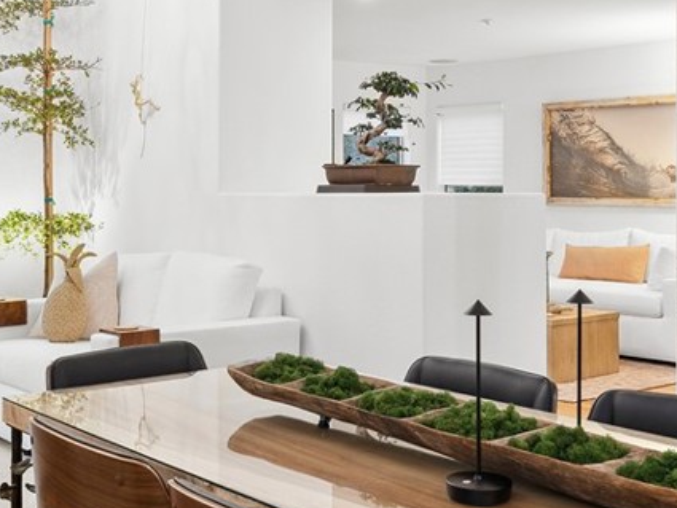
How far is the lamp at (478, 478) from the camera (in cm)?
170.1
